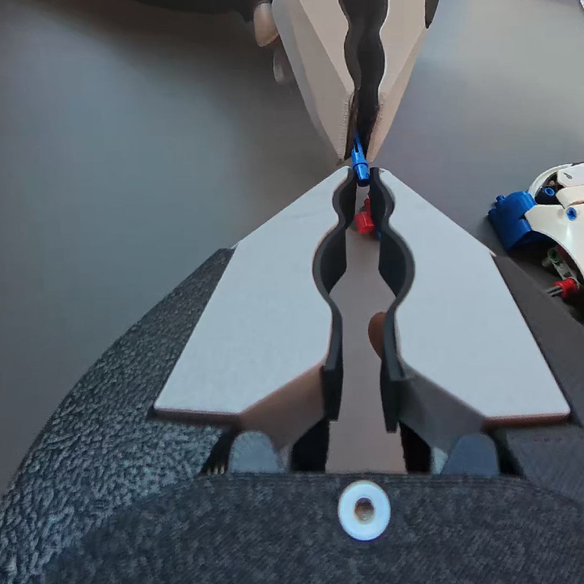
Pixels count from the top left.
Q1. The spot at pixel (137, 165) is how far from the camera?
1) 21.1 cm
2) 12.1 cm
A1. 1

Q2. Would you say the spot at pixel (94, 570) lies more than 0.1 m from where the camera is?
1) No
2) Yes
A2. 1

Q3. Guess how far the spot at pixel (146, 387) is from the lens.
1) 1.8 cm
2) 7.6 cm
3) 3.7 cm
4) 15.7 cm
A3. 2

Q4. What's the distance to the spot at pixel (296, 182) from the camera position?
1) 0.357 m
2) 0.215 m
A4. 2

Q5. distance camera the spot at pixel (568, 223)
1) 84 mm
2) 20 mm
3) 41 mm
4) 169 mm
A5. 4

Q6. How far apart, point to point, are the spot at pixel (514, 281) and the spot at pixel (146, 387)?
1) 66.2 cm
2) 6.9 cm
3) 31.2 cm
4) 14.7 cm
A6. 2

